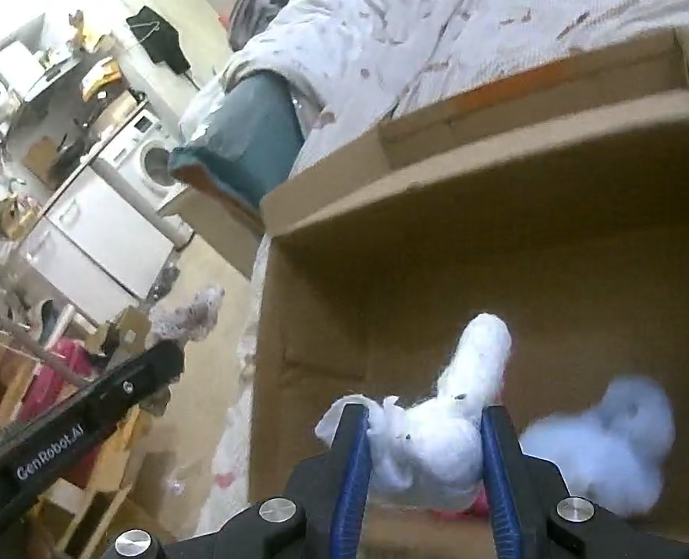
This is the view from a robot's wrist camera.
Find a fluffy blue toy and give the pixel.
611,446
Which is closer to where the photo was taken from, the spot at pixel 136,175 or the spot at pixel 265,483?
The spot at pixel 265,483
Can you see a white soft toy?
Yes
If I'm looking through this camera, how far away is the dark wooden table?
Not in view
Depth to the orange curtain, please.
No orange curtain in view
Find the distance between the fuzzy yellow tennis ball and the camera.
Not found
